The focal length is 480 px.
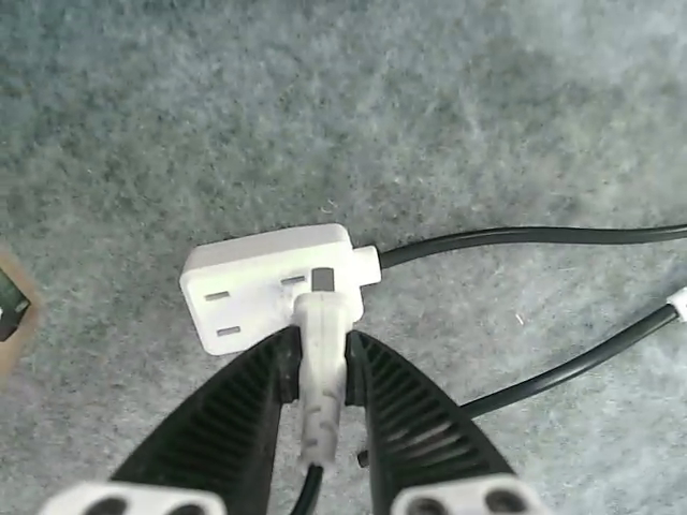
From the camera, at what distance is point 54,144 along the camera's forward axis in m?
0.132

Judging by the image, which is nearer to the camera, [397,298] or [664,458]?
[397,298]

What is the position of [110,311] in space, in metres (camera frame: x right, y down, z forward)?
(-0.078, 0.017, 0.155)

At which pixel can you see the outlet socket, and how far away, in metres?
[259, 293], 0.138 metres

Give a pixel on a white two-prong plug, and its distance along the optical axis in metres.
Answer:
(320, 370), 0.117 metres

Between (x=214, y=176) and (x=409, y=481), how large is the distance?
9.8cm

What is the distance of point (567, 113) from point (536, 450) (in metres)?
0.134

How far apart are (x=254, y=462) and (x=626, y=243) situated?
0.133 metres

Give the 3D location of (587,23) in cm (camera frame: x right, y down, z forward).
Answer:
(6.2, -6.2, 12.8)

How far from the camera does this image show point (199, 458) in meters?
0.083

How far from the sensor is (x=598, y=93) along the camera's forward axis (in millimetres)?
136

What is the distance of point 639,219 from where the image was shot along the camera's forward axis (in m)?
0.154

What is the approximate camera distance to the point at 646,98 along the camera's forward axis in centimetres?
13.8

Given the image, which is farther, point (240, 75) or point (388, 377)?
point (240, 75)

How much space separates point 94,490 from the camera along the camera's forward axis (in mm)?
71

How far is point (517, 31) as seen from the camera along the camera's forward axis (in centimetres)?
12.8

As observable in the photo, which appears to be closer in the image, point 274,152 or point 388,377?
point 388,377

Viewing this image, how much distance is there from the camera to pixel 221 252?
0.141 m

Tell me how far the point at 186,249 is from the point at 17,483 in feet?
0.398
